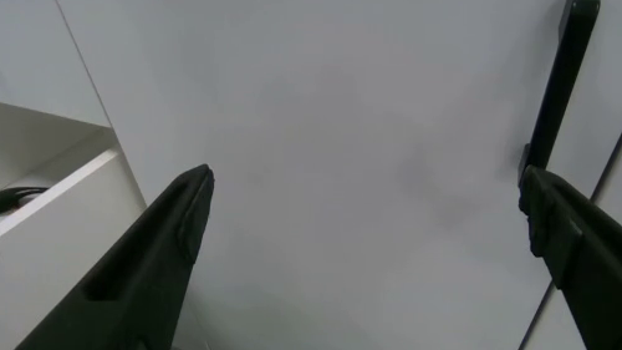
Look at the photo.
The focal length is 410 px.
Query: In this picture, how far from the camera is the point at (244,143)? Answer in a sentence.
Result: The z-distance from the camera to the point at (244,143) is 33.0 centimeters.
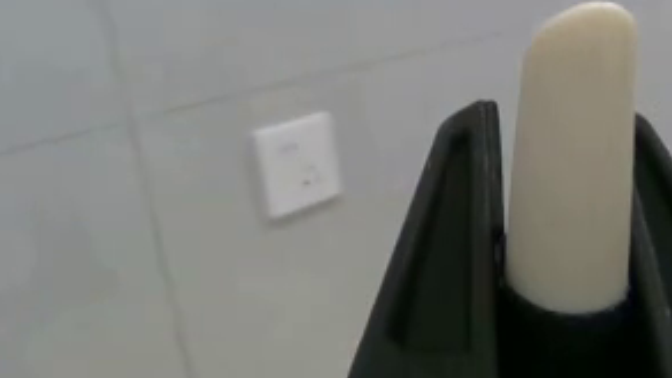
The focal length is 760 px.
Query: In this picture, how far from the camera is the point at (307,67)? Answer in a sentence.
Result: The z-distance from the camera to the point at (307,67) is 60.6 centimeters.
